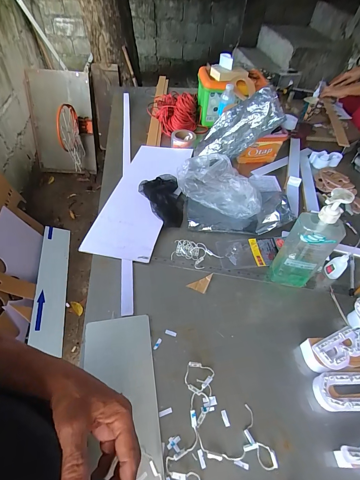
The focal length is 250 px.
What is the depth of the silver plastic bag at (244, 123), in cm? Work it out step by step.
Endpoints: (194, 155), (277, 96)
True size ≈ 36.2 cm
Apparent size = √((277 - 194)² + (155 - 96)²) = 102 px
Distance from the camera = focal length × true size / apparent size = 250 × 36.2 / 102 = 88.7 cm
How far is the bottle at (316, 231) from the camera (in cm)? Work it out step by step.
Endpoints: (348, 190), (278, 283)
True size ≈ 26.4 cm
Apparent size = √((348 - 278)² + (283 - 190)²) = 116 px
Distance from the camera = focal length × true size / apparent size = 250 × 26.4 / 116 = 56.9 cm
